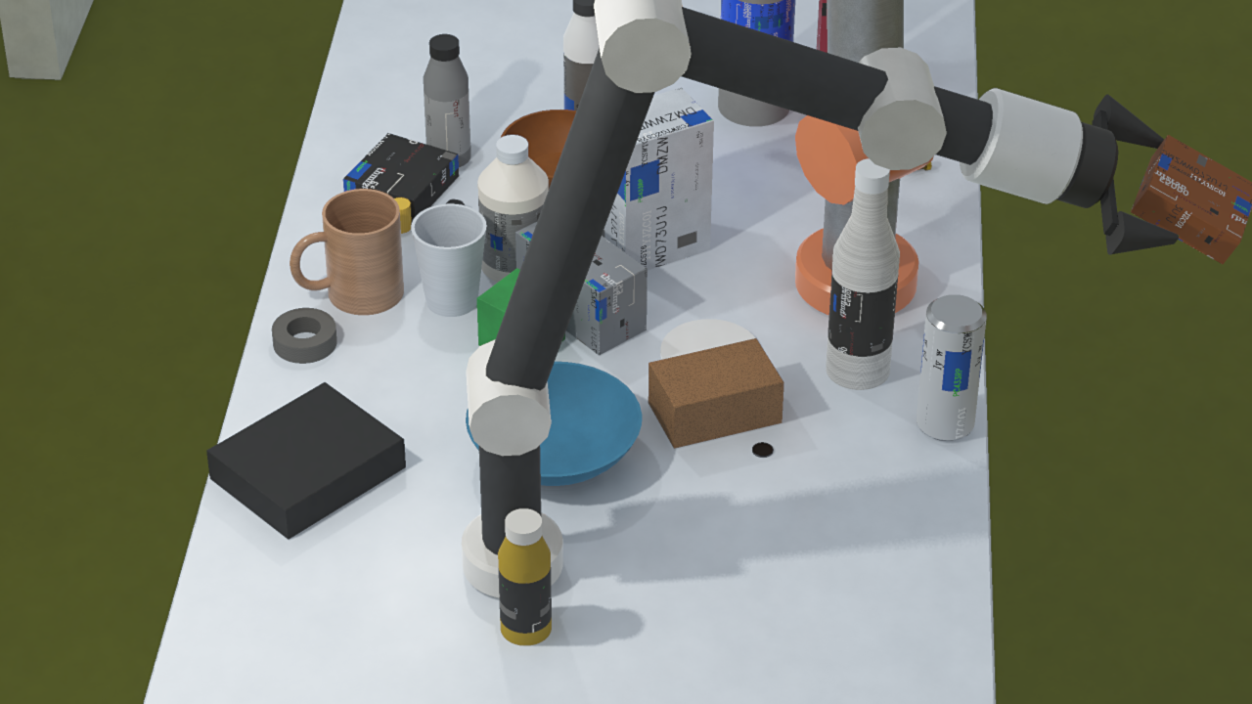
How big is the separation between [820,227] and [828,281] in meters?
0.14

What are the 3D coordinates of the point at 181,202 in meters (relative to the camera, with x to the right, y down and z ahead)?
(-0.649, -0.218, 4.169)

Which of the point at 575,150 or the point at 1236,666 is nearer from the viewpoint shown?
the point at 575,150

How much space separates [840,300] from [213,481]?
58.6 cm

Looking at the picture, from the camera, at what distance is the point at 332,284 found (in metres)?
2.72

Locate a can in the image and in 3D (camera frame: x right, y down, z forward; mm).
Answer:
(951, 367), at (288, 13, 2527)

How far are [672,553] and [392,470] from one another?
0.27 metres

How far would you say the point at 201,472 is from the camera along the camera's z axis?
3.72 meters

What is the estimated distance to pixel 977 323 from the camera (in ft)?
8.23

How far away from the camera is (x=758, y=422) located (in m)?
2.59

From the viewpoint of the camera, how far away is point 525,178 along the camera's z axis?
106.26 inches

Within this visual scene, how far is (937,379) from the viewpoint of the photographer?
8.337 ft

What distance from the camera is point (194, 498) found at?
12.069 ft

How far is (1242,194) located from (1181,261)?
1.84m

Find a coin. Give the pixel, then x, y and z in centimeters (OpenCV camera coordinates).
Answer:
(762, 450), at (12.3, 8.9, 257.3)

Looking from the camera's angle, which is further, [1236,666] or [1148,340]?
[1148,340]

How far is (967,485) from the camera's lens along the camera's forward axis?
2542 mm

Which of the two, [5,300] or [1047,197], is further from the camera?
[5,300]

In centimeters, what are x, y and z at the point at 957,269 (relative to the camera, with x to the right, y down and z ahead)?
(32.3, -8.1, 278.3)
